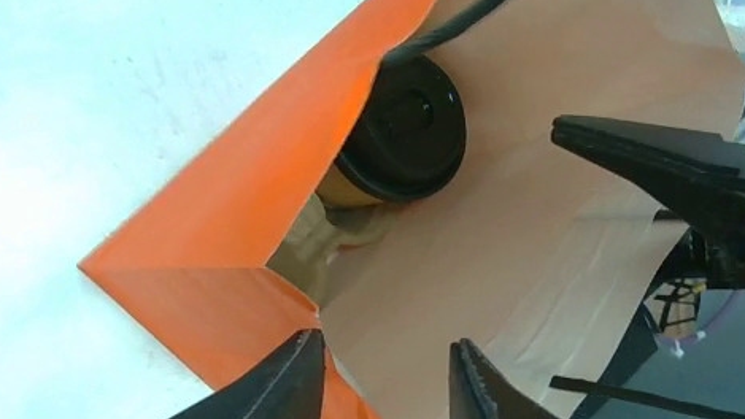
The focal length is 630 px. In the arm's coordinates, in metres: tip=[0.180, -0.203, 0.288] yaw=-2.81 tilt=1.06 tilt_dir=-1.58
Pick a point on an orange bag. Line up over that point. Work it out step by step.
Orange bag: pixel (674, 72)
Going straight down, the gripper lands at: (175, 331)
Offset right in the image ≈ 0.147 m
Offset up in the image ≈ 0.111 m
Image right, in the arm's axes = (cos(yaw), sin(yaw)) = (cos(-2.81), sin(-2.81)) = (-0.946, -0.326)
Image up, in the arm's axes = (-sin(yaw), cos(yaw)) = (0.326, -0.946)
Move = offset right × image right + offset up × image up = 0.147 × (-0.946, -0.326) + 0.111 × (0.326, -0.946) = (-0.103, -0.153) m
Target = tip + move = (0.180, -0.203) + (-0.103, -0.153) = (0.077, -0.356) m
Distance to move = √((-0.103)² + (-0.153)²) = 0.184 m
Lined up already (within 0.02 m)? 0.184 ≥ 0.02, so no
